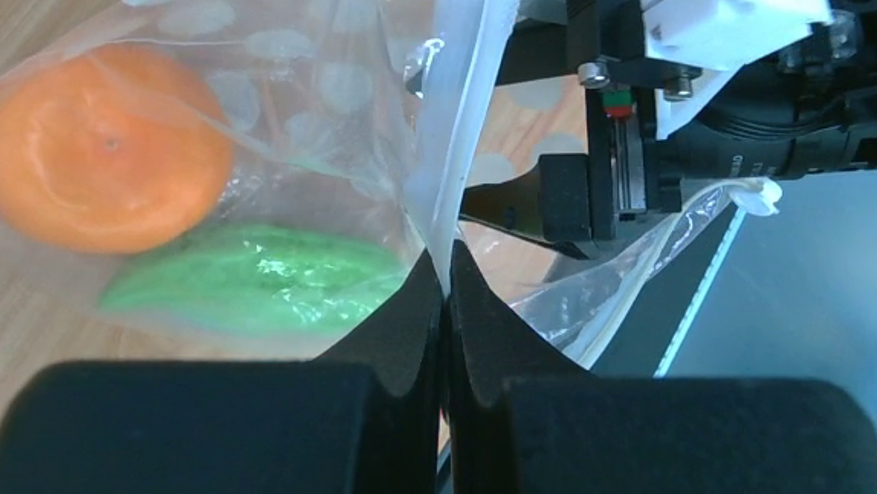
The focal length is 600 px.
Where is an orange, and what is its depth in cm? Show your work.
Location: (98, 153)
Opposite edges: (69, 60), (134, 251)
Span in pixels = sqrt((134 - 69)**2 + (251 - 60)**2) = 202 px
True span ~ 8.1 cm
Distance = focal length * true span / span in pixels = 600 * 8.1 / 202 = 24.1 cm
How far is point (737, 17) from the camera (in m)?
0.08
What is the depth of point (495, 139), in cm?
35.2
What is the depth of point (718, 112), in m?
0.16
